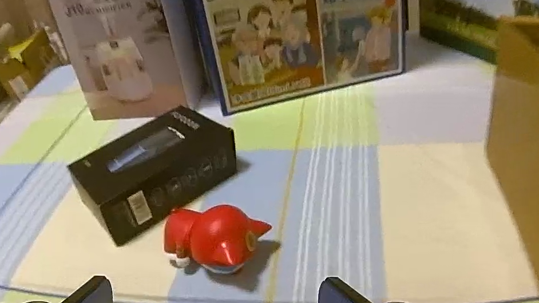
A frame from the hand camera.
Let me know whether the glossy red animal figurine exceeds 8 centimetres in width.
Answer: No.
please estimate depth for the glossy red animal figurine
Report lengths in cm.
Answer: 27.5 centimetres.
